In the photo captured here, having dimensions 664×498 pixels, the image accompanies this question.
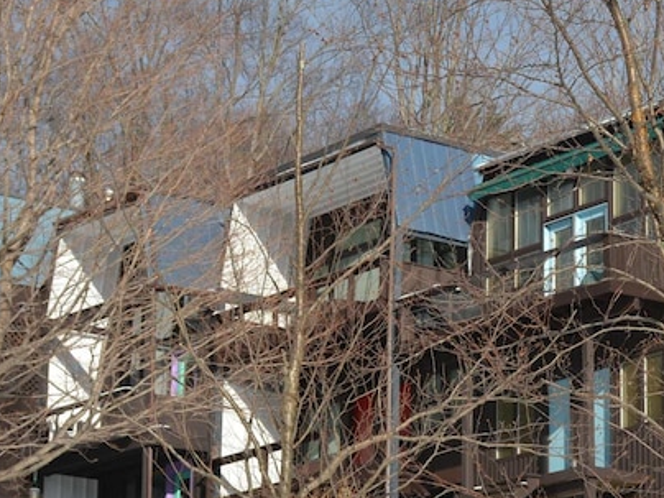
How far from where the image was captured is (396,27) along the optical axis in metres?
48.8

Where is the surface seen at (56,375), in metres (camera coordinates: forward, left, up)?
(36.68, 5.60, -2.60)

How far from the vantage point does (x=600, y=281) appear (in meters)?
27.4

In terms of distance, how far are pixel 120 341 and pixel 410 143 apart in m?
8.36

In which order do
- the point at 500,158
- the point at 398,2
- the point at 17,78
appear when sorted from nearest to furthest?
the point at 500,158 < the point at 17,78 < the point at 398,2

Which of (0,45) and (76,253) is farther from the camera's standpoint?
(76,253)

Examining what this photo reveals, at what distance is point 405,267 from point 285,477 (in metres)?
14.3

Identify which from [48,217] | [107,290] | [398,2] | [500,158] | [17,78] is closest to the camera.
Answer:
[500,158]

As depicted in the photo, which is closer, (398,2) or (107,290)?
(107,290)

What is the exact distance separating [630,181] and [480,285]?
18805 millimetres

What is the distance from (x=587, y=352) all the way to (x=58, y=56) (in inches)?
352

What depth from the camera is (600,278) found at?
28.2 m

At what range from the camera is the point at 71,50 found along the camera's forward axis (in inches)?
1023

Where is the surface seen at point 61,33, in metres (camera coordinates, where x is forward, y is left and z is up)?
(25.35, 3.74, 2.99)

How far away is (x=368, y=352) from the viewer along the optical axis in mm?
30849

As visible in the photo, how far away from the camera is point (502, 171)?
565 inches

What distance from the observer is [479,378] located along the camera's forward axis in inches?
1119

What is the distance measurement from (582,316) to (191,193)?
23.1 ft

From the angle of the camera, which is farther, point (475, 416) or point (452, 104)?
point (452, 104)

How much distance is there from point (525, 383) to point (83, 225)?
10076mm

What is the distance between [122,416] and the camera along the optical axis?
84.9ft

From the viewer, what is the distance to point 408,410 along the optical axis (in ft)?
109

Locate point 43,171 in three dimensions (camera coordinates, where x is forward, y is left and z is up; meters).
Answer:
(25.44, 4.03, 1.07)
